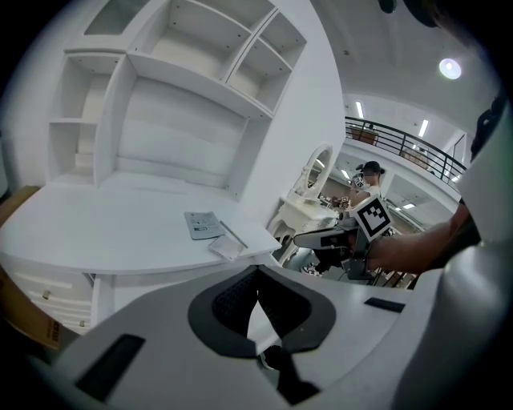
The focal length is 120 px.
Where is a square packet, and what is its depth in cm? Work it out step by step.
Pixel: (225, 247)
Edge pixels: (215, 240), (238, 255)
Apparent size = √((238 - 215)² + (255 - 240)²) = 27 px
Physical size ≈ 8.0 cm
Depth = focal length × physical size / apparent size = 120 × 8.0 / 27 = 35.6 cm
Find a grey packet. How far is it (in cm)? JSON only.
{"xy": [203, 224], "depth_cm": 39.4}
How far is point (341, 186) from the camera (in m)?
4.23
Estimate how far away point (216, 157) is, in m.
0.72
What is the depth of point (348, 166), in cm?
424.0
